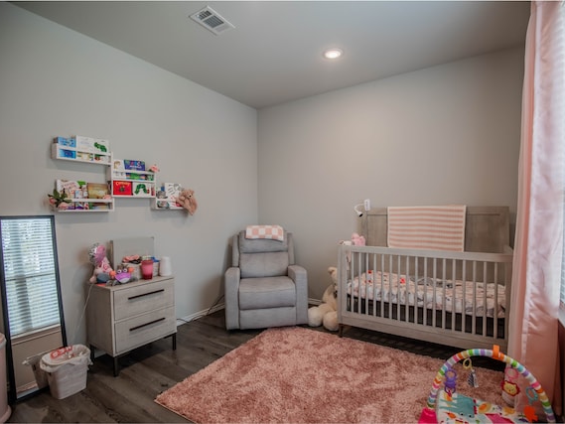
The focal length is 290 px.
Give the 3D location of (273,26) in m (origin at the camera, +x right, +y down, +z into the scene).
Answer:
(-0.06, -1.36, 2.13)

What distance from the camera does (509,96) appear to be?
2.43 m

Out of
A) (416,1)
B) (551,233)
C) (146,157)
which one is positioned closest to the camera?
(551,233)

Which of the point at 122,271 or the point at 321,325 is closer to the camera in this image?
the point at 122,271

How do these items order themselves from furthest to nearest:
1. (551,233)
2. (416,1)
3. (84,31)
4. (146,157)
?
1. (146,157)
2. (84,31)
3. (416,1)
4. (551,233)

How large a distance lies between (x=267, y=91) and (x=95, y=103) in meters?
1.73

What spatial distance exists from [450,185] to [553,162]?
4.26ft

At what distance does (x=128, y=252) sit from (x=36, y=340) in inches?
30.7

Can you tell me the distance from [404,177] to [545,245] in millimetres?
1575

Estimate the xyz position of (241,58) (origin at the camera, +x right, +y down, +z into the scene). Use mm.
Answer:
(-357, -1362, 2587)

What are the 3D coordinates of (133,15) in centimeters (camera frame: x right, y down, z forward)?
(-101, -134, 201)

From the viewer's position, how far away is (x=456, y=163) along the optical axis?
2677 mm

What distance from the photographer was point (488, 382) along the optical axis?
183cm

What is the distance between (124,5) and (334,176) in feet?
7.73

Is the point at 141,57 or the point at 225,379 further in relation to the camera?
the point at 141,57

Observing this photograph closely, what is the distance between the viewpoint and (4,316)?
181cm

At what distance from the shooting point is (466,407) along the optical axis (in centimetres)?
141

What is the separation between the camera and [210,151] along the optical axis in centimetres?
328

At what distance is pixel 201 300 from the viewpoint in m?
3.18

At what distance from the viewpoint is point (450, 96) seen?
106 inches

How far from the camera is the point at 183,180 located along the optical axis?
2.98 metres

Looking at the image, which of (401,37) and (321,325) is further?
(321,325)

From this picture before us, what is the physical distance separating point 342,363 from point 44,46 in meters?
3.07
